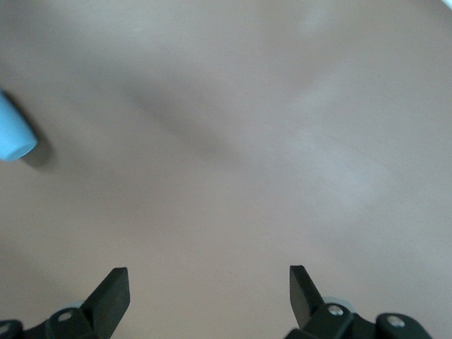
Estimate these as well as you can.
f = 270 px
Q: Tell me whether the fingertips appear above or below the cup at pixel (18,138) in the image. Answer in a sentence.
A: In the image, the fingertips are below the cup at pixel (18,138).
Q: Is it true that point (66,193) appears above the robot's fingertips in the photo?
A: Yes.
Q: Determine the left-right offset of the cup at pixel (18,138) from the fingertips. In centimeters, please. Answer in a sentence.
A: To be in line with the cup at pixel (18,138), the fingertips should slide 30.7 cm left.
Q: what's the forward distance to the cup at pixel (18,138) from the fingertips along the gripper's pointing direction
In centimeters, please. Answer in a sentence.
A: Along the tool axis, the cup at pixel (18,138) sits beyond the tool tip by 26.3 cm.
